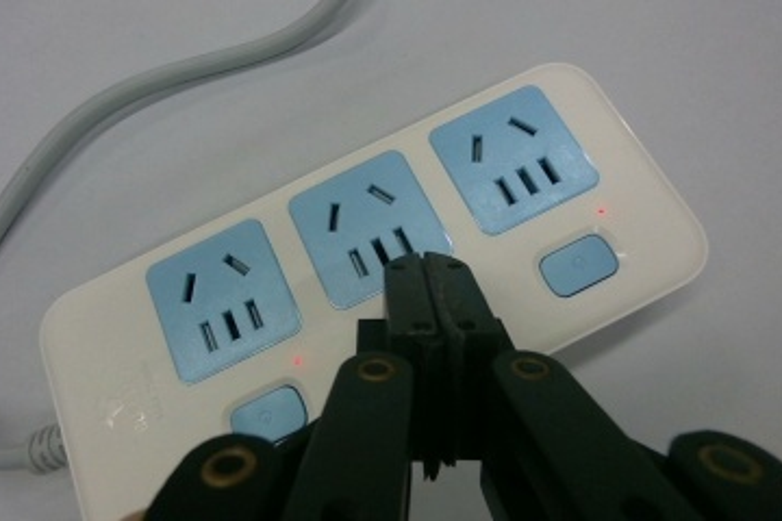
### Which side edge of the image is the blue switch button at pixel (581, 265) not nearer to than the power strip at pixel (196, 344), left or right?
Left.

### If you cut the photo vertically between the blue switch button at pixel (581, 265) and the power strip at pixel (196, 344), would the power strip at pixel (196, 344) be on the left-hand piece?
Yes.

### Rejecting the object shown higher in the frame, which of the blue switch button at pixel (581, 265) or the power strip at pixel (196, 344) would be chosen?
The power strip.

